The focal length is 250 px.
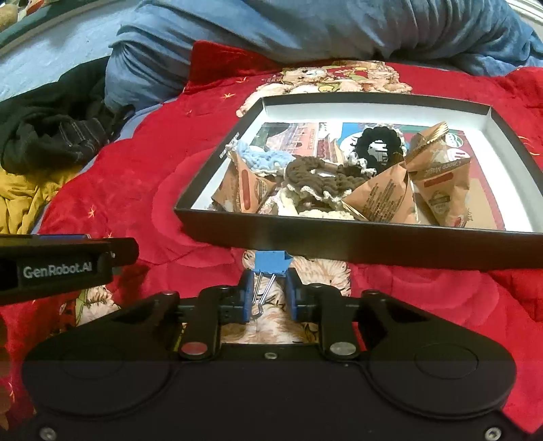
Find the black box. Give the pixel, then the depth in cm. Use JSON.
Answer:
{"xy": [356, 242], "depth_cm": 15.1}

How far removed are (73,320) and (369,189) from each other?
0.265 metres

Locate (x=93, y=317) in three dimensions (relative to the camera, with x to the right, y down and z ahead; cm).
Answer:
(-15.3, 8.9, 16.7)

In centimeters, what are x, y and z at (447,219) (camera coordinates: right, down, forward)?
(12.4, 0.4, 14.5)

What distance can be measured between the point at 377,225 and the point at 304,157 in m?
0.097

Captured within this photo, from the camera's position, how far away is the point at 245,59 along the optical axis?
50.0 centimetres

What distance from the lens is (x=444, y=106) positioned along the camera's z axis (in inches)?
9.38

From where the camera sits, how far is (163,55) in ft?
1.574

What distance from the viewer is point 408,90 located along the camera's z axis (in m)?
0.350

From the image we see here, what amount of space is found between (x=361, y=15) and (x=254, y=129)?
1.221 ft

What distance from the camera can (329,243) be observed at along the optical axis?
0.523ft

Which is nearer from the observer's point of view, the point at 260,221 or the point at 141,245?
the point at 260,221

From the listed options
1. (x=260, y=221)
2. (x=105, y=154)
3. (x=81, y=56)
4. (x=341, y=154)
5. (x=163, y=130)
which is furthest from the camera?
(x=81, y=56)

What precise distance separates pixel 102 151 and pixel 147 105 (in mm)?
295

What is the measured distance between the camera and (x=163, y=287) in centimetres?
18.0

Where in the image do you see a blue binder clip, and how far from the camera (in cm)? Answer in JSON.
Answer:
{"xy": [272, 264], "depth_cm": 14.7}

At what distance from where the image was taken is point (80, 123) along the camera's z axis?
17.78 inches

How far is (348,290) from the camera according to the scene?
0.153 meters

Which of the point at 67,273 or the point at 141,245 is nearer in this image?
the point at 67,273
